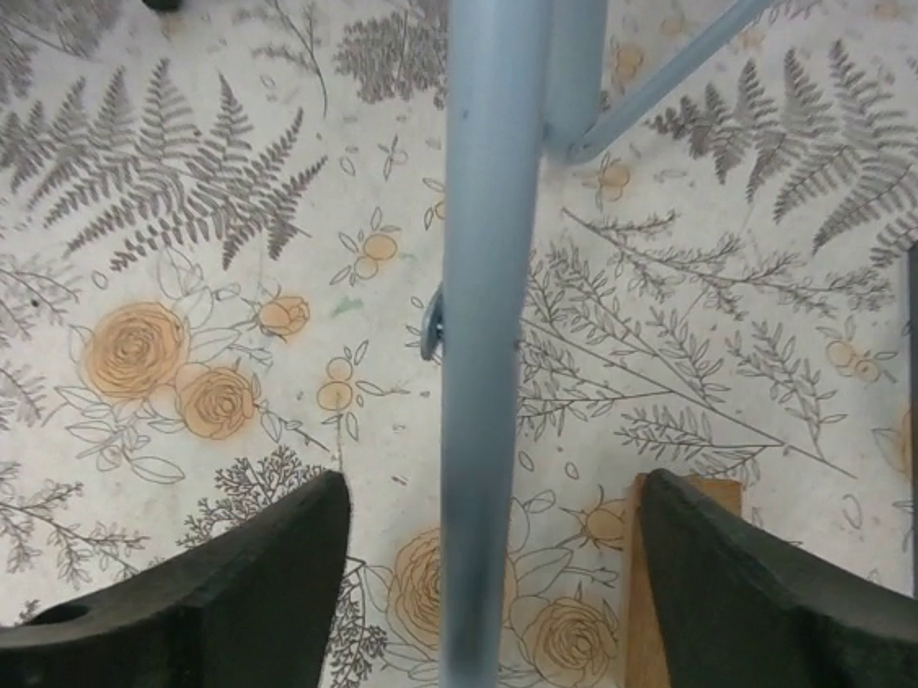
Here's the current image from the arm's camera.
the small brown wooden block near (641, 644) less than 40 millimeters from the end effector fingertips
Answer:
nope
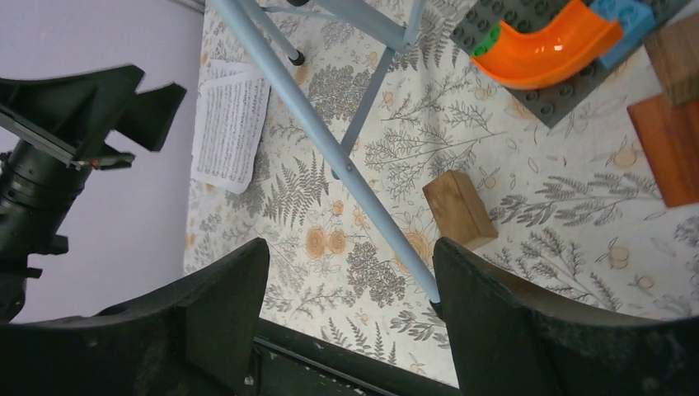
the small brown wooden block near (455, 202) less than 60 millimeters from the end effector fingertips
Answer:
nope
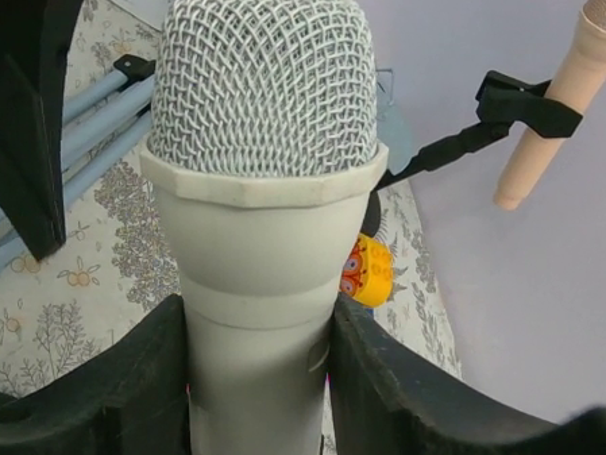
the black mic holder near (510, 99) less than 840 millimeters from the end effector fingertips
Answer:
yep
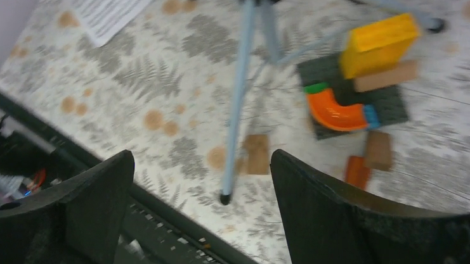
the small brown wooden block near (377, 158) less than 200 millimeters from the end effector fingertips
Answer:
nope
